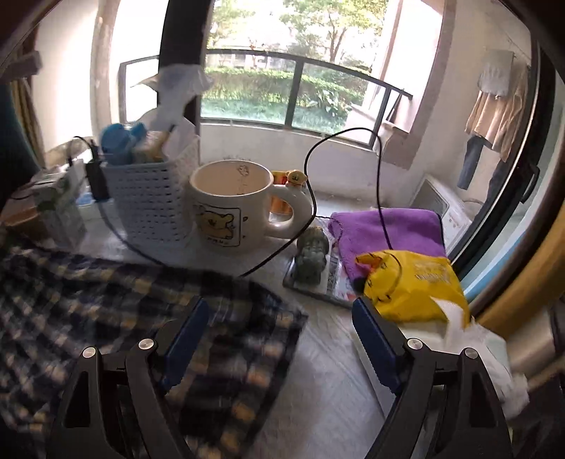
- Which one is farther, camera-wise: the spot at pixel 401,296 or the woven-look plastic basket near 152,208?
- The woven-look plastic basket near 152,208.
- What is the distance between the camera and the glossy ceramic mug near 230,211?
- About 0.21 m.
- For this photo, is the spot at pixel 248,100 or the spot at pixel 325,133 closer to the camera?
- The spot at pixel 248,100.
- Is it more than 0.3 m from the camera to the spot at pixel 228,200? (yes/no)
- No.
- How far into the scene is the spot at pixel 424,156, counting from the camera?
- About 1.53 m.
